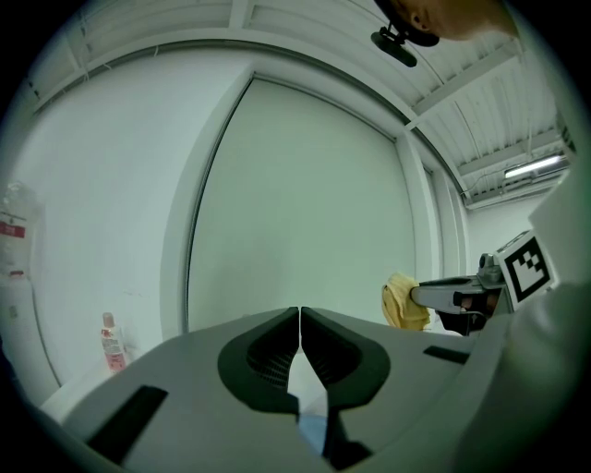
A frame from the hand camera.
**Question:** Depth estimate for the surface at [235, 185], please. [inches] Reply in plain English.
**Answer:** Along the camera's viewing axis, the surface at [235, 185] is 22.4 in out.

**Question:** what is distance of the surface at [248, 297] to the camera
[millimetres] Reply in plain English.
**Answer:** The surface at [248, 297] lies at roughly 530 mm from the camera.

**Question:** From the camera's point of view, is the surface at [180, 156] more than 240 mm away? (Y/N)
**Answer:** Y

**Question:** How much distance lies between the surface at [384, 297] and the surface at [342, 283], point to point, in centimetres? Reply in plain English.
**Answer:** A string stretched from the surface at [384, 297] to the surface at [342, 283] would measure 51.0 cm.

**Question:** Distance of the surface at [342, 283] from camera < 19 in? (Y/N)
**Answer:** N

